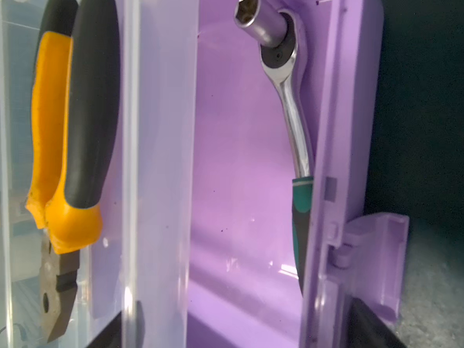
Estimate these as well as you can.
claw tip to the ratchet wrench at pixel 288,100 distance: 10 cm
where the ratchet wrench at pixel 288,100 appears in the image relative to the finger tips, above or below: above
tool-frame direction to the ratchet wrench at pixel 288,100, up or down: up
